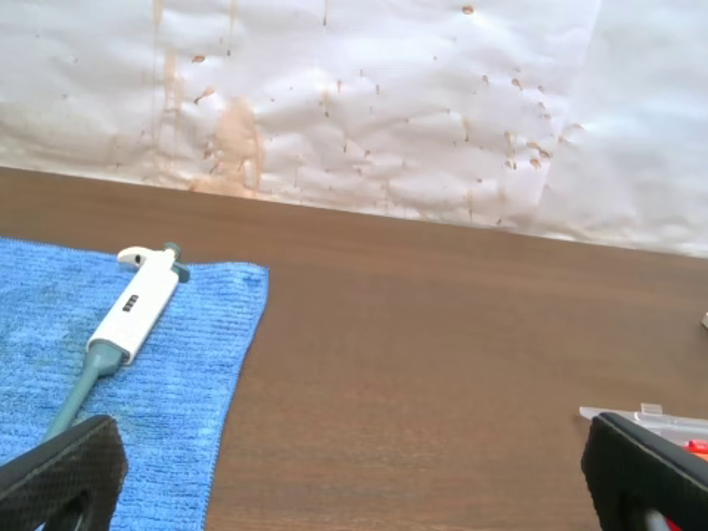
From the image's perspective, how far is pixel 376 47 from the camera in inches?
21.22

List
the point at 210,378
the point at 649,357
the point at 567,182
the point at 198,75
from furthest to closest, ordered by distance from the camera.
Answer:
the point at 567,182 > the point at 198,75 > the point at 649,357 > the point at 210,378

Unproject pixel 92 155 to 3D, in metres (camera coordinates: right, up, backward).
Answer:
(-0.325, 0.136, -0.583)

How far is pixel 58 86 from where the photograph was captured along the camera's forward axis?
543 mm

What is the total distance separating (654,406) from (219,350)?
337 mm

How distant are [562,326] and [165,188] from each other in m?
0.483

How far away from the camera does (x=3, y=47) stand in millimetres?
524

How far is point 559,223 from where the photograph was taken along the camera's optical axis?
0.639 metres

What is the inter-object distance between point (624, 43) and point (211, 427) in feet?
1.918

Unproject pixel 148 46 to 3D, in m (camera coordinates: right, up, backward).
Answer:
(-0.230, 0.245, -0.527)

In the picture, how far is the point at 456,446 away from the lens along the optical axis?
0.314m

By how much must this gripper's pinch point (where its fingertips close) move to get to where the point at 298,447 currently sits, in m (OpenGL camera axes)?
(-0.032, -0.076, -0.197)

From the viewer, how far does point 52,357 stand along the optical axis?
0.318 meters

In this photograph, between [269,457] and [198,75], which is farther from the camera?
[198,75]

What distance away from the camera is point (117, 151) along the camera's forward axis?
1.904ft

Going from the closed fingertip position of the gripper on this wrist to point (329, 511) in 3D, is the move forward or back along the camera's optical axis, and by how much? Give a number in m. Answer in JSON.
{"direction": "forward", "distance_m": 0.165}

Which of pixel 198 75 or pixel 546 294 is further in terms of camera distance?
pixel 198 75

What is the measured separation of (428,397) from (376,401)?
0.133 feet

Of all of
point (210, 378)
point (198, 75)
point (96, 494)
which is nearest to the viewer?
point (96, 494)

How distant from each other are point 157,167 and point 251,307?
0.295 meters

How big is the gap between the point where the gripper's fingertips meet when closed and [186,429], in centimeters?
22.4

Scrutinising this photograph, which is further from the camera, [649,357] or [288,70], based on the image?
[288,70]

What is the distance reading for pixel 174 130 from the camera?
0.571m

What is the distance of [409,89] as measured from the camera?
1.835ft

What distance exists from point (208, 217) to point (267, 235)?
76 millimetres

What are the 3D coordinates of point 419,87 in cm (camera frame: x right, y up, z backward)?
(7.6, 20.7, -55.9)

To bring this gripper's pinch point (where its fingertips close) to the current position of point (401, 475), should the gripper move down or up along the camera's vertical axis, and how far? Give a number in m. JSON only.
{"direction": "down", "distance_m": 0.091}
